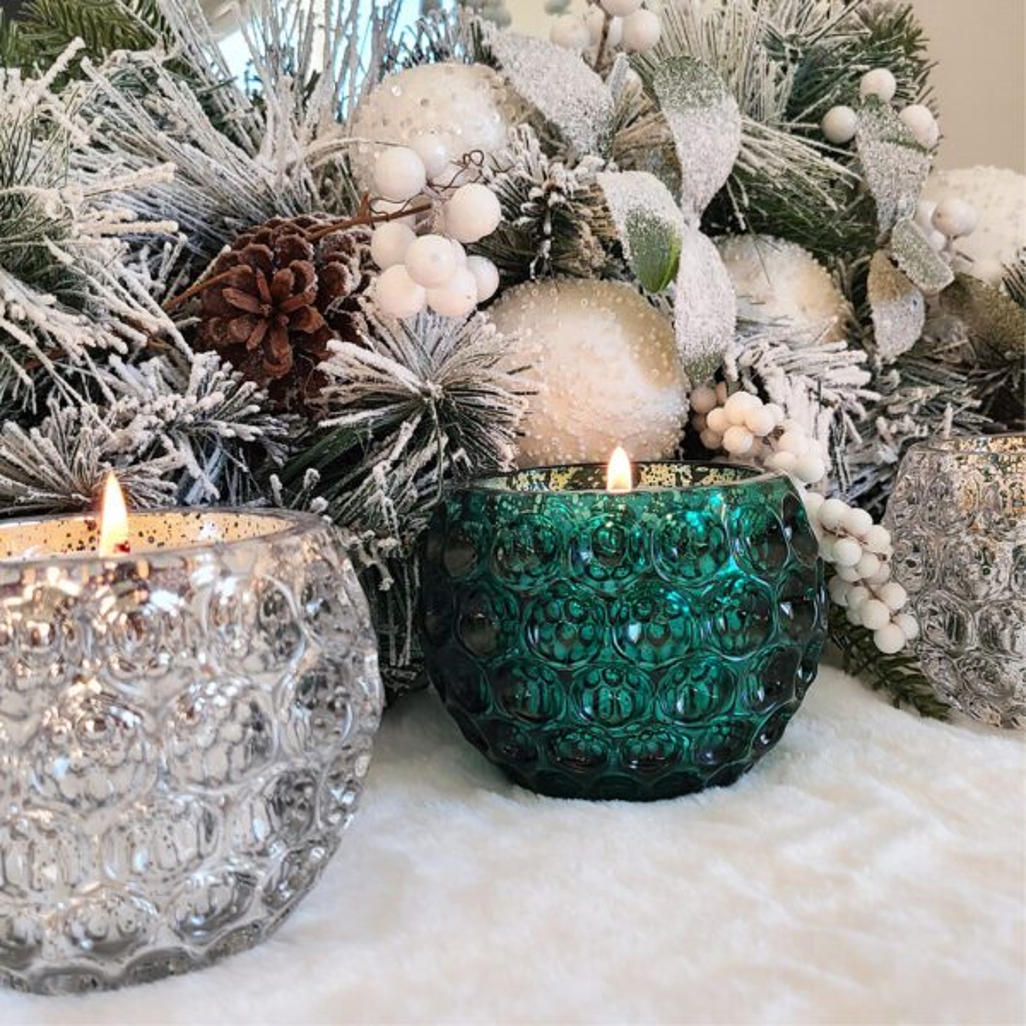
What distance separates the glass rim of candle holder at x=640, y=477 from the camera?
Options: 0.30 m | 0.64 m
0.64 m

Quick check: how far is the glittered white ball ornament at x=592, y=371 from the silver mercury glass candle holder at x=965, y=568?
Options: 0.07 m | 0.29 m | 0.03 m | 0.14 m
0.14 m

What's the distance to the pine cone from the camera position?
Options: 0.20 m | 0.60 m | 0.35 m | 0.12 m
0.60 m

How far into the scene is the glittered white ball ornament at x=592, y=371, counting from the camera?
Options: 0.88 m | 0.63 m
0.63 m

